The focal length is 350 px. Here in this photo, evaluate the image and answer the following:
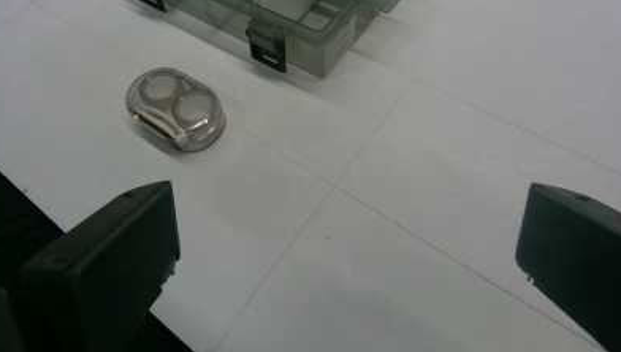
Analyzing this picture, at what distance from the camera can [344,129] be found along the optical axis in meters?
0.213

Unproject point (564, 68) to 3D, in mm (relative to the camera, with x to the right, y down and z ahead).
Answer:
(167, -70, 222)

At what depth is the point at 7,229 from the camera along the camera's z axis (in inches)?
7.89

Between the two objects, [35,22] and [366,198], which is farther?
[35,22]

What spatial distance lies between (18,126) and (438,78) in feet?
0.928

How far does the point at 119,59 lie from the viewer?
0.254 metres

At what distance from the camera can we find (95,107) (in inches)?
9.28

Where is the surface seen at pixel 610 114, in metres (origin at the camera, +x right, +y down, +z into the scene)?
(0.182, -0.037, 0.205)

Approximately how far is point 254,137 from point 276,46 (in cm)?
5.7

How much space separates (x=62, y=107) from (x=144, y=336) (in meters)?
0.170

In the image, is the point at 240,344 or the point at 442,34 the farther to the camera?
the point at 442,34

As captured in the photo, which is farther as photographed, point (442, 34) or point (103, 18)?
point (103, 18)

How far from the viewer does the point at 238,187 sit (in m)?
0.201

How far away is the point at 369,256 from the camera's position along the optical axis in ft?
0.585

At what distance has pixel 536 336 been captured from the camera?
157 millimetres

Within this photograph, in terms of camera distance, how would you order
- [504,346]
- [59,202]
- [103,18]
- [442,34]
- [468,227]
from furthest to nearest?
[103,18] → [442,34] → [59,202] → [468,227] → [504,346]

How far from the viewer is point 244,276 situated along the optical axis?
0.584ft

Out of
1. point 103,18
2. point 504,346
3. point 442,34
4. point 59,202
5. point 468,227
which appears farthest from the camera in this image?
point 103,18

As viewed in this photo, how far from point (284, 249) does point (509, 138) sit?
5.78 inches

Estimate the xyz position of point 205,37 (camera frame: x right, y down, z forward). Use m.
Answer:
(-0.079, -0.104, 0.258)

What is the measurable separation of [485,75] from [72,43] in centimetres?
30.4

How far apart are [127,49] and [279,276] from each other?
20.6cm

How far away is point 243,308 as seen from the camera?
17.1 cm
